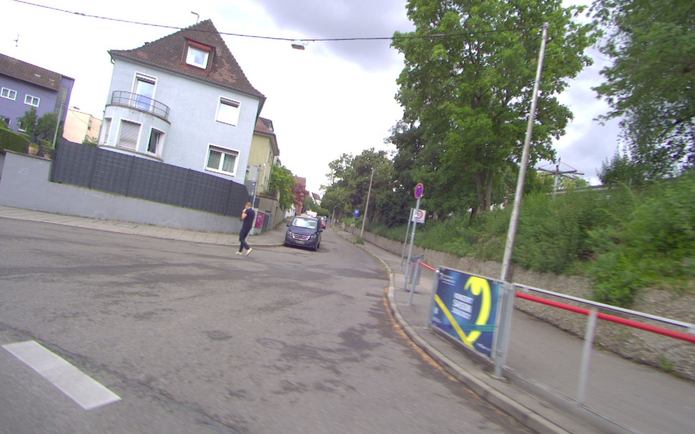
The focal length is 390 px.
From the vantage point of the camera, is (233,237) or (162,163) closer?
(233,237)

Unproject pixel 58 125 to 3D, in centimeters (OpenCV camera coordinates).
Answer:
(-3025, -923, 4106)

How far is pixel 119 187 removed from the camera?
17.8m

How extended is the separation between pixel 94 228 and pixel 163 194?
425 cm

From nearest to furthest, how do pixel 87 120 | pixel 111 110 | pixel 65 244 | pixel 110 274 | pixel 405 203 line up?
pixel 110 274
pixel 65 244
pixel 111 110
pixel 405 203
pixel 87 120

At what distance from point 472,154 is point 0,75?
1944 inches

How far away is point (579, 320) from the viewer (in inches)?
326

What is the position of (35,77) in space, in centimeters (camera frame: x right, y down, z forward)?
(-3527, -1510, 4437)

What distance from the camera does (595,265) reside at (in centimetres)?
842

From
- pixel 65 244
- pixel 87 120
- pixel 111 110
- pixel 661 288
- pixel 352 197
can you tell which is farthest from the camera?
pixel 87 120

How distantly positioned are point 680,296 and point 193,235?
16.7m

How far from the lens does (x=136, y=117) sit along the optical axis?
20.9 m

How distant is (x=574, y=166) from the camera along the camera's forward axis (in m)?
29.7

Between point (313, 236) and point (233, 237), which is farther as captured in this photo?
point (313, 236)

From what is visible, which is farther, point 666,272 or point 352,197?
point 352,197

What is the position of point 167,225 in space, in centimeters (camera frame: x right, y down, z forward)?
(-844, 37, 1835)

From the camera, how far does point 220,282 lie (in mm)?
7955

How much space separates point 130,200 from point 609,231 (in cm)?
1829

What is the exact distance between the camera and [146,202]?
711 inches

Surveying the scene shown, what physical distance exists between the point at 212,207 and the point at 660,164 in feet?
63.3

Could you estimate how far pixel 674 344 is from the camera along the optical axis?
5923 millimetres

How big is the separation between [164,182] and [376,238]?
3105cm

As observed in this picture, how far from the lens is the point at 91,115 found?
238ft
